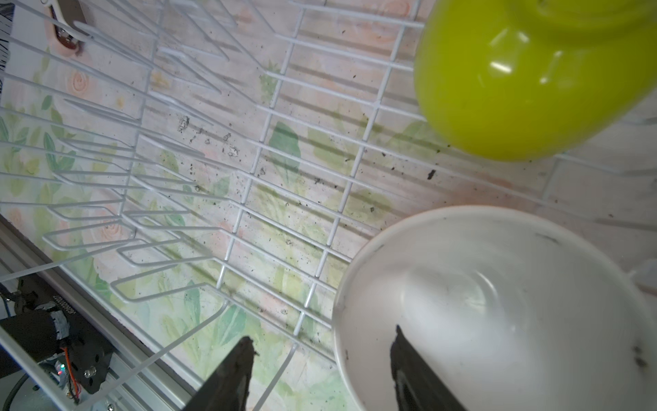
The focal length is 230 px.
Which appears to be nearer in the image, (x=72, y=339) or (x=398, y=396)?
(x=398, y=396)

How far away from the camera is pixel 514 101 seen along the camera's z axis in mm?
102

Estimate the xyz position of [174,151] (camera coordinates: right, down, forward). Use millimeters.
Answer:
(-155, -65, 241)

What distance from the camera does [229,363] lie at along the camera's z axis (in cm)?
7.7

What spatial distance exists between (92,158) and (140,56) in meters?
0.136

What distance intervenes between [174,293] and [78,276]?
0.568 ft

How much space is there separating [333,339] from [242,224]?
0.146 metres

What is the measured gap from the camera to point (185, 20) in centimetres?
23.6

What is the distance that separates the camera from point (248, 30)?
0.701ft

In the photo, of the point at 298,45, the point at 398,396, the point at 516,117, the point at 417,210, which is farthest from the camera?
the point at 298,45

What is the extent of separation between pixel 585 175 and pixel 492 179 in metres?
0.049

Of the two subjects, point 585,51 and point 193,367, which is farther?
point 193,367

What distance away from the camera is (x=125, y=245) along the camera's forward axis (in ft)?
0.916

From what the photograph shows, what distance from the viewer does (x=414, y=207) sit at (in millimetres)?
176

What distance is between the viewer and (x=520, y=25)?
8.7 cm

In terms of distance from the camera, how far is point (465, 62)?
0.102m

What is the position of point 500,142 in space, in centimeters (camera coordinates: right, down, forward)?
(9.3, -3.6, 12.0)

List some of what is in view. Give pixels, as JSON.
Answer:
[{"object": "orange bowl", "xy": [498, 302]}]
